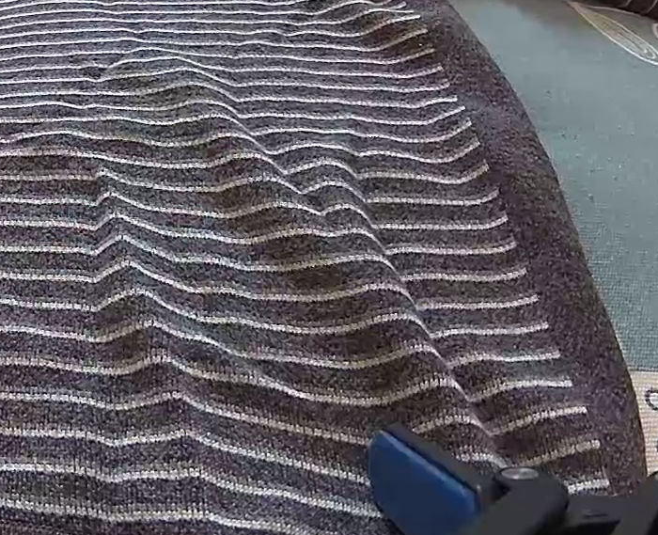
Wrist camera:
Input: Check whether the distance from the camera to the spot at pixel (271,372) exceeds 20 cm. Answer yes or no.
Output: no
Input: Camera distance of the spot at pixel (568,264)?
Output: 19.6 cm
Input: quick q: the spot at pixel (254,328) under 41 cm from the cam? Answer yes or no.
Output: yes
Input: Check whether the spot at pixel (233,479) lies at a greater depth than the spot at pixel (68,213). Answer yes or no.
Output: no
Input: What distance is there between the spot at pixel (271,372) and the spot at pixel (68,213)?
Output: 7.8 cm
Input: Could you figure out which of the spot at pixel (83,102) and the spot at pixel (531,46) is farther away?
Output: the spot at pixel (531,46)
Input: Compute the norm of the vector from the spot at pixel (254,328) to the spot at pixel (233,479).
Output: 4.3 cm
